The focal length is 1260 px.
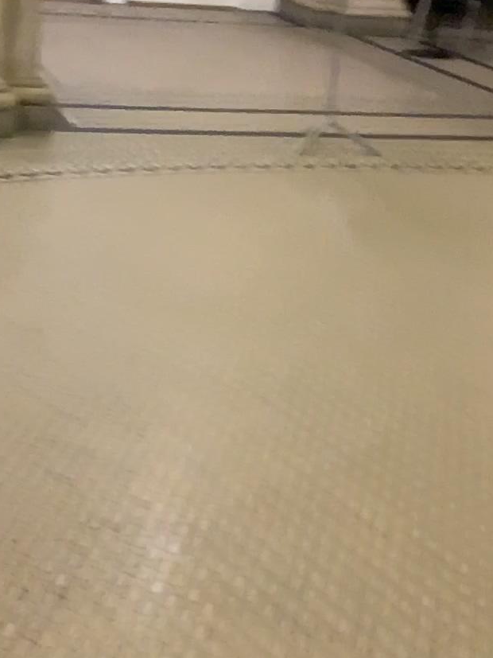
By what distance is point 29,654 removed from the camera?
2440 mm

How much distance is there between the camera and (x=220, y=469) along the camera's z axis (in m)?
3.20

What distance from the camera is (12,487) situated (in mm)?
3008

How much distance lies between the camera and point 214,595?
269 cm

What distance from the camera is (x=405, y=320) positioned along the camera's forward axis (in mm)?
4380

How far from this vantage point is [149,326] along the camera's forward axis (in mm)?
4045

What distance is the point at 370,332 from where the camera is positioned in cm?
424

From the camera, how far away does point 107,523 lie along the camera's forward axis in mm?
2909

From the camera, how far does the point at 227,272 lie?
462cm
